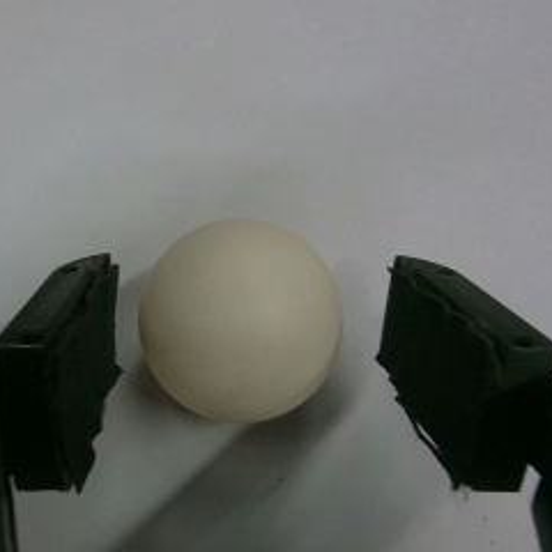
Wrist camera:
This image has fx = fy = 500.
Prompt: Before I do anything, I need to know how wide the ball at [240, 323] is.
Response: approx. 3.7 centimeters

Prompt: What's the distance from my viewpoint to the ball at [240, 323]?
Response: approx. 8.5 centimeters

